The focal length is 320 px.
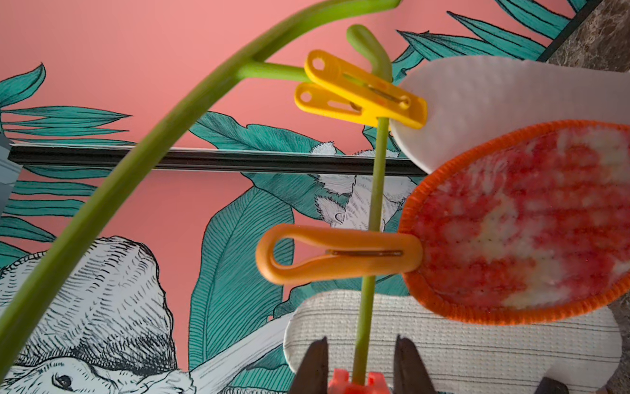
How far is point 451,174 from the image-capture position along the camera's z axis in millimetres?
120

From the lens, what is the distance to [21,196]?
0.754 metres

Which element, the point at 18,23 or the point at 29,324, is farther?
the point at 18,23

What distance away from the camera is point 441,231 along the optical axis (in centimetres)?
11.6

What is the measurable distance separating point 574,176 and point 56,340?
32.71 inches

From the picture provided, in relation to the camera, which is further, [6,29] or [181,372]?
[181,372]

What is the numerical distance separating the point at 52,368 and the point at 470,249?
0.794m

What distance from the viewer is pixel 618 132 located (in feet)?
0.417

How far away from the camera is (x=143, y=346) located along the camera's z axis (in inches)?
26.12

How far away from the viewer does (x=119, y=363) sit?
0.657m

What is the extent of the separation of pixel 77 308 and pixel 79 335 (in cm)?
4.6

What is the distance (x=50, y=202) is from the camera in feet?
2.455

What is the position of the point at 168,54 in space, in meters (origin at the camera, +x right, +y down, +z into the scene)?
(-0.206, -0.192, 0.476)

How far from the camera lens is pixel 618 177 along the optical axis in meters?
0.125

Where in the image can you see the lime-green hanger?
(101, 192)

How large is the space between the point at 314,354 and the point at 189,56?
0.482 meters

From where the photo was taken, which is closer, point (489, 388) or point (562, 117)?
point (562, 117)

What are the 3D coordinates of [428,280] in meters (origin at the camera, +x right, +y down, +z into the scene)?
(0.042, 0.028, 0.114)
